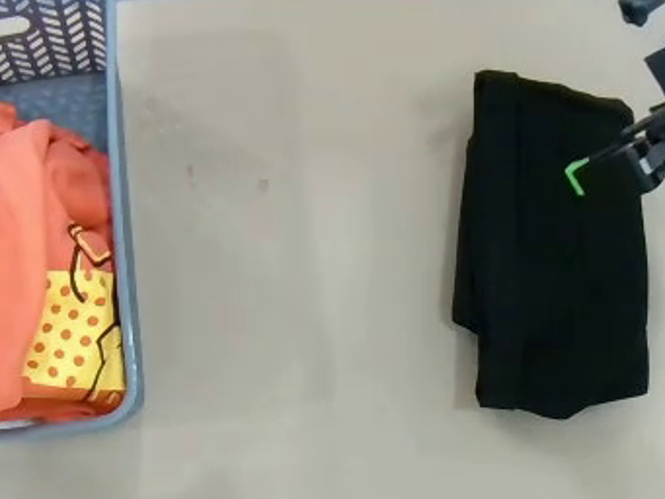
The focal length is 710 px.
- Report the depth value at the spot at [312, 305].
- I'd say 53.2 centimeters.
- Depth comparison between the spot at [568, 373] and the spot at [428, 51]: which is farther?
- the spot at [428, 51]
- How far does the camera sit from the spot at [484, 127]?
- Around 54.5 centimeters.
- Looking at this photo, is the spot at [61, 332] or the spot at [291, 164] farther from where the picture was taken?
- That would be the spot at [291, 164].
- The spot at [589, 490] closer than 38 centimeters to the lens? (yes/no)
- No
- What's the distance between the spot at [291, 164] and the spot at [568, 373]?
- Roughly 26.9 centimeters.
